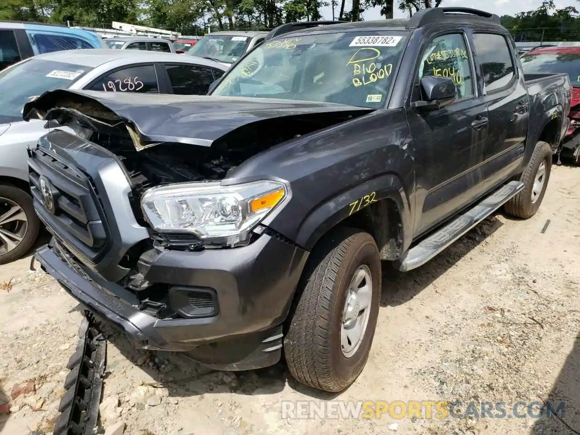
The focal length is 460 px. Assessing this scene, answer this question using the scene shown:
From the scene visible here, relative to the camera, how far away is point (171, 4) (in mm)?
36500

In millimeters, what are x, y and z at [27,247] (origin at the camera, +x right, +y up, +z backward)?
(-2346, -270, -4082)

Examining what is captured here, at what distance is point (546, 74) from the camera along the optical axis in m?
5.49

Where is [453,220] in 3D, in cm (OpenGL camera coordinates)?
(132, -3, -368)

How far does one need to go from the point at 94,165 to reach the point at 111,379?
4.31 feet

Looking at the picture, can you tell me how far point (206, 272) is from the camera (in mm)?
1877

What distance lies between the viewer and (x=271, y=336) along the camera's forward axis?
2176 mm

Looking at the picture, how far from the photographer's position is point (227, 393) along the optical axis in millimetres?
2566

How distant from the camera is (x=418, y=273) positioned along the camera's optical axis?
3.93 m

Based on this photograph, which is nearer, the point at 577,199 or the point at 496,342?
the point at 496,342

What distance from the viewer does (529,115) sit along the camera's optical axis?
14.6ft

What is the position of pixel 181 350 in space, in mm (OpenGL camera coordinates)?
(-509, -621, -2129)

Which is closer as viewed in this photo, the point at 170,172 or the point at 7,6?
the point at 170,172

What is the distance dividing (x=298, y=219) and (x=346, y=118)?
89 cm

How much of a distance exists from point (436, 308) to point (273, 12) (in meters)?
28.0

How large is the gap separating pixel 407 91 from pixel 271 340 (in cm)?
175

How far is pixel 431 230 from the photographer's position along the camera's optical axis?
135 inches

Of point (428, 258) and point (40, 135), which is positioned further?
point (40, 135)

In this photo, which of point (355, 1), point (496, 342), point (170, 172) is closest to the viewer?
point (170, 172)

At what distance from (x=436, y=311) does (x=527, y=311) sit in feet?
2.22

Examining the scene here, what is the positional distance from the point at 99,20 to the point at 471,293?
44.1m

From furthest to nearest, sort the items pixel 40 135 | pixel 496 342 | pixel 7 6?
pixel 7 6
pixel 40 135
pixel 496 342

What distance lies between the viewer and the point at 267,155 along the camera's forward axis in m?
2.07
